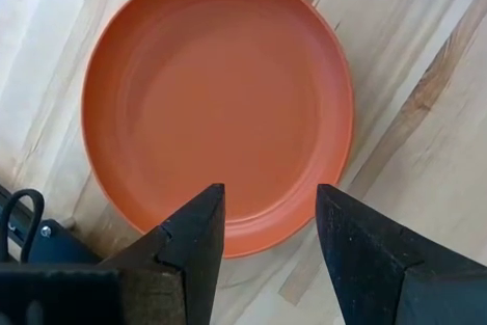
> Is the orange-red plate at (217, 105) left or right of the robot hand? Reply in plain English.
In this image, the orange-red plate sits on the gripper's left.
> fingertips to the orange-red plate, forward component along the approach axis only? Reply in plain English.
The orange-red plate lies ahead of the gripper tips, along the gripper axis, by 15.1 cm.
